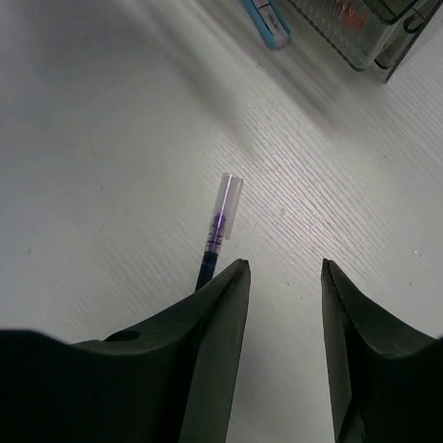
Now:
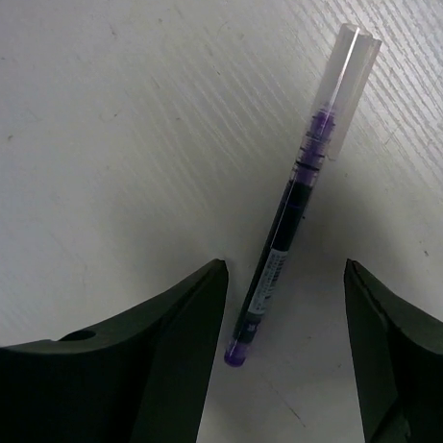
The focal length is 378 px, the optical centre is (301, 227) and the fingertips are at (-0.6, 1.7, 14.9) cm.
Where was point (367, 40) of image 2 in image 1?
[236, 179]
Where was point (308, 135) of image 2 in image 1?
[213, 226]
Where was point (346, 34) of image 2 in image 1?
[226, 177]
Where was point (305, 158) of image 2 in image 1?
[212, 238]
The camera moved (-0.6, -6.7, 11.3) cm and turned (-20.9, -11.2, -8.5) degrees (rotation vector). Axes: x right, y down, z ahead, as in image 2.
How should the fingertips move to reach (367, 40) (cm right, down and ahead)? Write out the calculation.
In image 1: (236, 179)
Lens distortion: small, but the shift is too small to rely on once the turn is undone
Estimated depth ≈ 13.2 cm
Right of the camera = (x - centre x) * depth / focal length = (367 - 301) * 13.2 / 378 = 2.3 cm
Down from the camera = (y - centre y) * depth / focal length = (40 - 227) * 13.2 / 378 = -6.5 cm
From the fingertips = (right, down, depth) - fingertips = (2.3, -6.5, 13.2) - (-0.6, 1.7, 14.9) = (2.9, -8.2, -1.7) cm
Would the fingertips close on that exact spot? no
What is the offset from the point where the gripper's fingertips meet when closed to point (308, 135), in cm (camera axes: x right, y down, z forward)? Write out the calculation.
In image 1: (213, 226)
Lens distortion: small
Corrected for the turn = (213, 226) rotated by (20.9, 11.2, 8.5) degrees = (297, 75)
Shift in y = 75 - 135 = -60 px
Pixels from centre = 75 - 227 = -152 px
Depth = (focal length * move down - pixels from centre * move ahead) / shift = (378 * (-6.7) - (-152) * 11.3) / (-60) = (-2532.6 - (-1717.6)) / (-60) = -815 / (-60) = 13.6 cm
Right of the camera = (x - centre x) * depth / focal length = (308 - 301) * 13.6 / 378 = 0.3 cm
Down from the camera = (y - centre y) * depth / focal length = (135 - 227) * 13.6 / 378 = -3.3 cm
From the fingertips = (right, down, depth) - fingertips = (0.3, -3.3, 13.6) - (-0.6, 1.7, 14.9) = (0.9, -5.0, -1.3) cm
Would the fingertips close on that exact spot? no
